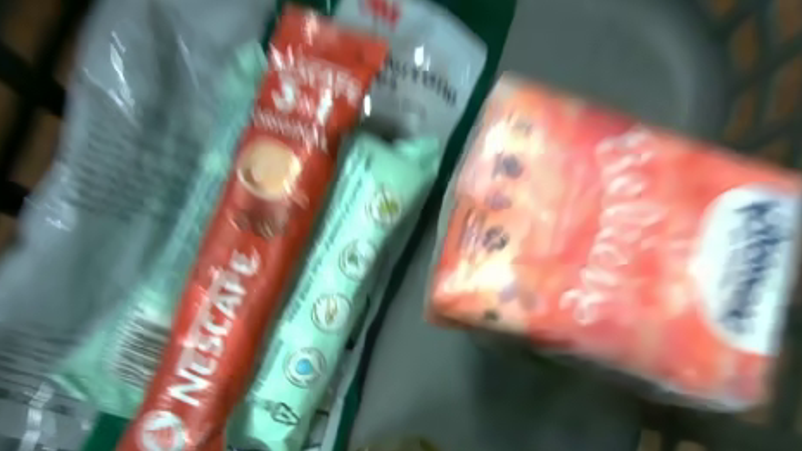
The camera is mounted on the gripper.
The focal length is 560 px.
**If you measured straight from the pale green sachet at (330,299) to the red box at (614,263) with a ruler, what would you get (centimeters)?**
Roughly 10 cm in a straight line.

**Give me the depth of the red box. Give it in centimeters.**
That's 11 cm.

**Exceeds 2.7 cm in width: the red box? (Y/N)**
Y

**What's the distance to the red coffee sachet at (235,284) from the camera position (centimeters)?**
I'd estimate 16 cm.

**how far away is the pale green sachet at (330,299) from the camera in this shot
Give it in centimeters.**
The pale green sachet at (330,299) sits about 18 cm away.

